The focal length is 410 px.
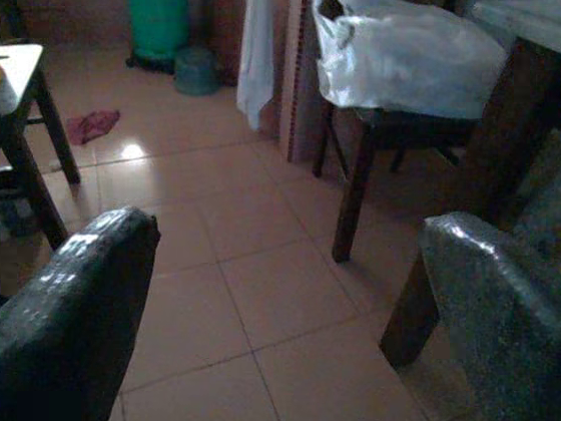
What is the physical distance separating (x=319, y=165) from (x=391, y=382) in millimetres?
717

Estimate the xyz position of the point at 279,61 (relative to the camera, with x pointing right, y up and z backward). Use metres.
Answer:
(-0.001, 0.485, -1.327)

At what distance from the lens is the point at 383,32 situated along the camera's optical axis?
2.683 ft

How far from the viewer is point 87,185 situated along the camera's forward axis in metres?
1.262

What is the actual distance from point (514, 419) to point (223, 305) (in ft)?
3.042

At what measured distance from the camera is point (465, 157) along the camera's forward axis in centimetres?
56.8

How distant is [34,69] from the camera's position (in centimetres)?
92.2

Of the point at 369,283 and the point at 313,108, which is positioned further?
the point at 313,108

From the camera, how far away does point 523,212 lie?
102.2 cm

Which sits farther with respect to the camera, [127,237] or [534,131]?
[534,131]

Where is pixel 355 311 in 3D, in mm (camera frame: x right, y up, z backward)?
(177, -238, -969)

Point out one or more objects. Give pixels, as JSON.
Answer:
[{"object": "table leg", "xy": [424, 286]}]

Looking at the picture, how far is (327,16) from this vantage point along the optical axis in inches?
38.67

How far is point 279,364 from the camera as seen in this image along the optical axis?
2.834 ft

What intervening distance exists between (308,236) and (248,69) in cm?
60.7

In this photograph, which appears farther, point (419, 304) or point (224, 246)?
point (224, 246)

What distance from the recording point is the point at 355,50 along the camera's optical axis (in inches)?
33.11

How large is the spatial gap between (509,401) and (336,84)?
0.864 m
